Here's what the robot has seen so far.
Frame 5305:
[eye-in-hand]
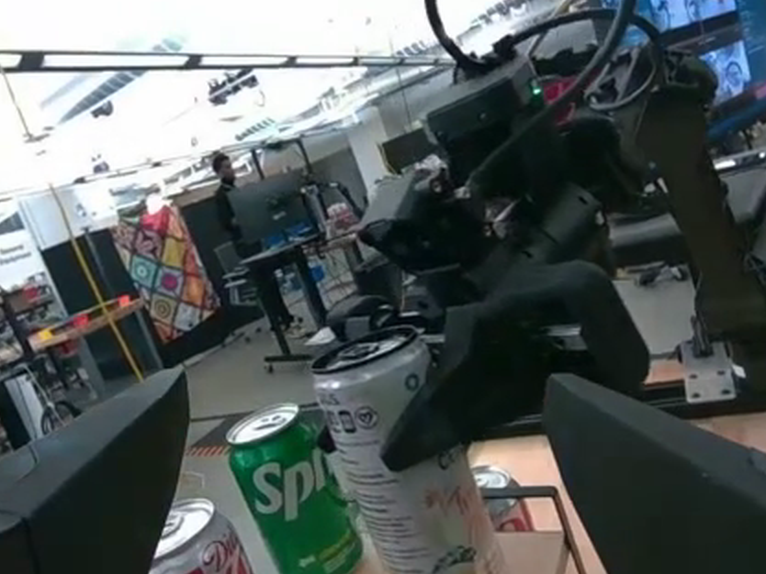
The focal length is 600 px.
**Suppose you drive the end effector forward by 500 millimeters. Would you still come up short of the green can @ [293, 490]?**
no

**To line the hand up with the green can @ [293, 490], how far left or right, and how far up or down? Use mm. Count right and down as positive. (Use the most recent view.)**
(-25, +201)

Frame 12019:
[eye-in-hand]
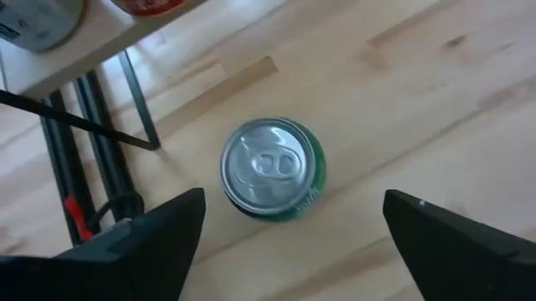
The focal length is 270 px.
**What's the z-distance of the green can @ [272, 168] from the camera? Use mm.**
148

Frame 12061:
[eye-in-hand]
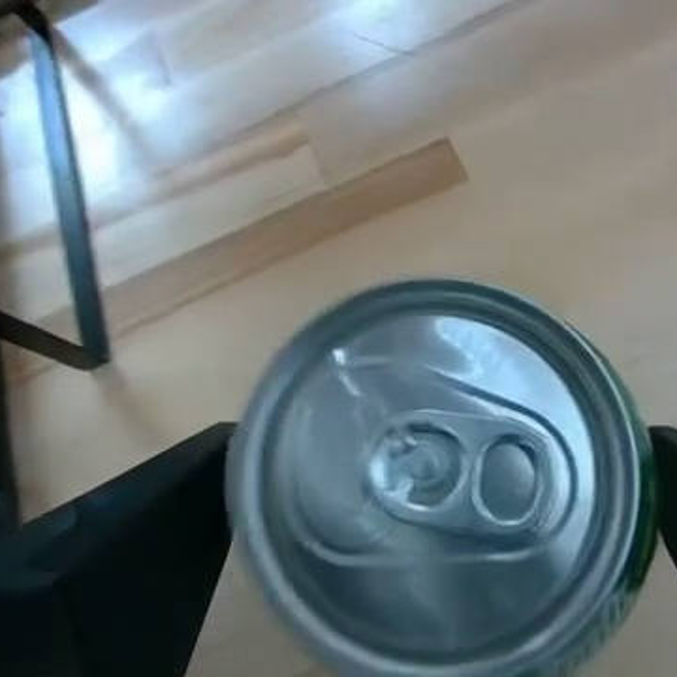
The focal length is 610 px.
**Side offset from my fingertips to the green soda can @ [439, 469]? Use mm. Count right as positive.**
-3

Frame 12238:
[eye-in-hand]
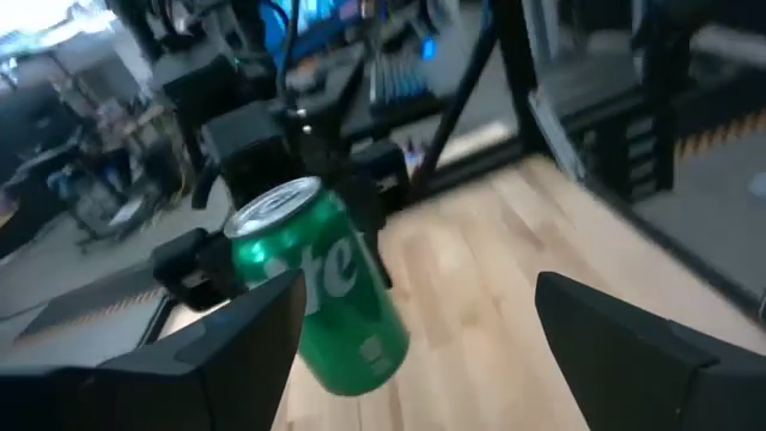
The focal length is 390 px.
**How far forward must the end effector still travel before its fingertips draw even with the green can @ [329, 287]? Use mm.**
72

